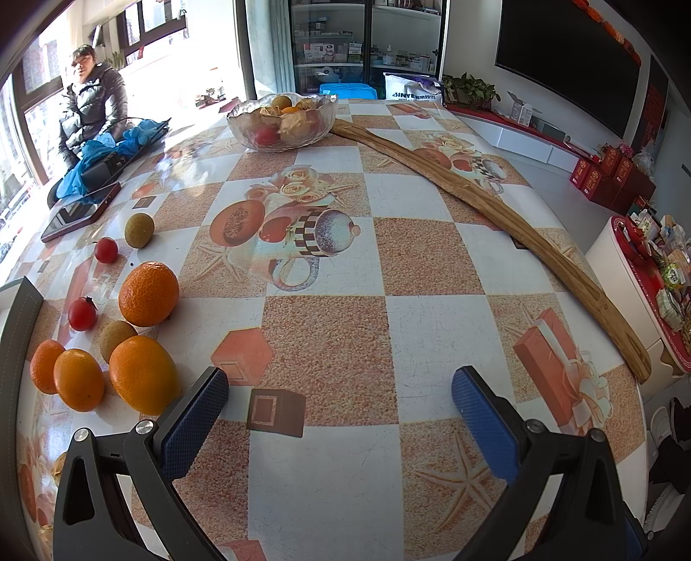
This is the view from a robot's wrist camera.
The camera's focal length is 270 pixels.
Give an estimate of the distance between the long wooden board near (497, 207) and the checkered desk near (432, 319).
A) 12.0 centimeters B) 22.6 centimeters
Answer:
A
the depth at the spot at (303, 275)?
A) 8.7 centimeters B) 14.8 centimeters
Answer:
B
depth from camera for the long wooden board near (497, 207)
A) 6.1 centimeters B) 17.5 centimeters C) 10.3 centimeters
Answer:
B
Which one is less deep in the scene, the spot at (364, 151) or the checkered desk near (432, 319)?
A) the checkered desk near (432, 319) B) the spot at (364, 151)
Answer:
A
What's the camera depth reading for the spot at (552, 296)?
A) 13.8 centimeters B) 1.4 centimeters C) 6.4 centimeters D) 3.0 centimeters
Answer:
A
